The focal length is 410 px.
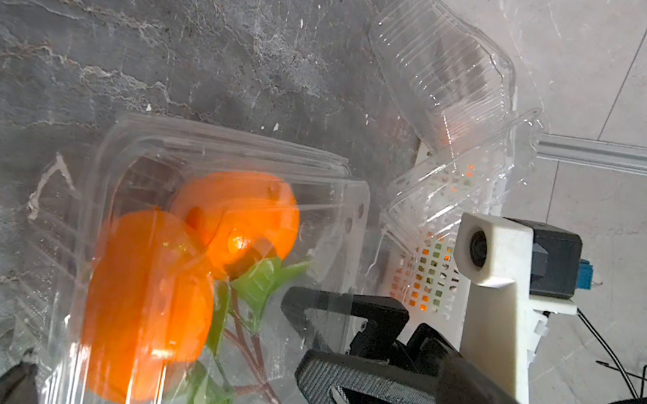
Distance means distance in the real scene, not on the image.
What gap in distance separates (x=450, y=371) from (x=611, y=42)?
62.8cm

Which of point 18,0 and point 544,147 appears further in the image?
point 544,147

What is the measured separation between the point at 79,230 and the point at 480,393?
0.14 m

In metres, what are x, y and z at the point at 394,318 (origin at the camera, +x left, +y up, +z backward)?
(-0.038, -0.063, -0.263)

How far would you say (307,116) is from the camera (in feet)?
1.02

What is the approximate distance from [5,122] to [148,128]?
62mm

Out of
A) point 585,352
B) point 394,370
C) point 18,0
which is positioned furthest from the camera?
point 585,352

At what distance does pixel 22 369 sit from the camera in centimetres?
8.2

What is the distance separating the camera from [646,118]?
728 mm

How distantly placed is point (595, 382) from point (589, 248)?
0.659ft

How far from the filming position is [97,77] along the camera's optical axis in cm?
14.5

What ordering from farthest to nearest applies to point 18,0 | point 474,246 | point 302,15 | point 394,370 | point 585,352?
point 585,352, point 302,15, point 474,246, point 394,370, point 18,0

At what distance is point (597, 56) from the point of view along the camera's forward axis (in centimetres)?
62.0

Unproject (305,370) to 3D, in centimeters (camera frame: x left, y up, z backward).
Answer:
(1.0, -7.0, -19.5)

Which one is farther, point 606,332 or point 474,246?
point 606,332

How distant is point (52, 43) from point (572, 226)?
0.89 meters

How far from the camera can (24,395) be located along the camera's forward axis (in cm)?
8.2

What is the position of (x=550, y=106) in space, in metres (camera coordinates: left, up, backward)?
(-0.367, 0.155, -0.765)

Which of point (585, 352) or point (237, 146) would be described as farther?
point (585, 352)

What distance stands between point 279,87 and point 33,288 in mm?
180

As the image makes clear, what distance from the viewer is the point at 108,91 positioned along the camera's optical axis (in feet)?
0.50

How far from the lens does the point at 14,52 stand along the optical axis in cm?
11.5

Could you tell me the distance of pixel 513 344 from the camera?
20.2cm
